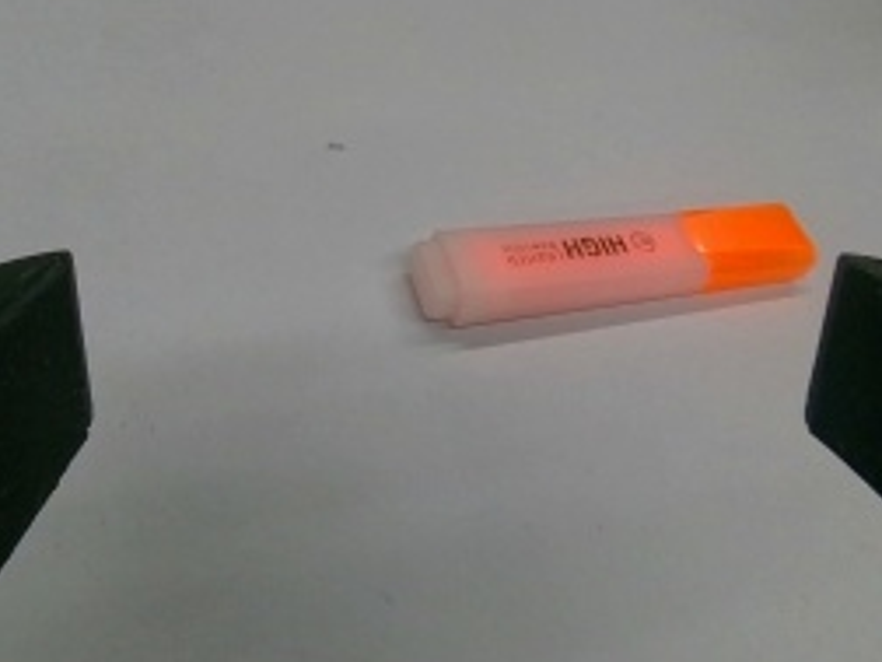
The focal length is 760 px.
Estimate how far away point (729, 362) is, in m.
0.21
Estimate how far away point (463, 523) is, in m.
0.17
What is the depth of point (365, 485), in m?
0.17
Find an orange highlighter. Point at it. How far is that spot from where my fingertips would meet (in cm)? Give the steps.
Where the fingertips would meet: at (463, 324), depth ~ 11.4 cm
Orange highlighter: at (610, 264), depth ~ 20.1 cm
Ahead = object depth - fingertip depth = 20.1 - 11.4 = 8.7 cm
Right of the fingertips ~ 4.6 cm
Down from the fingertips ~ -1.0 cm
Straight-line distance = sqrt(ahead**2 + right**2 + down**2) = sqrt(8.7**2 + 4.6**2 + (-1.0)**2) = 9.9 cm
